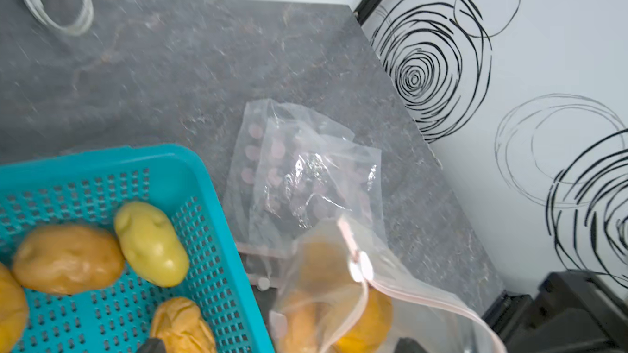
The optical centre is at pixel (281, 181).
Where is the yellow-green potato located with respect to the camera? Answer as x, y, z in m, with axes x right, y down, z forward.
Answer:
(-0.123, 0.061, 0.307)
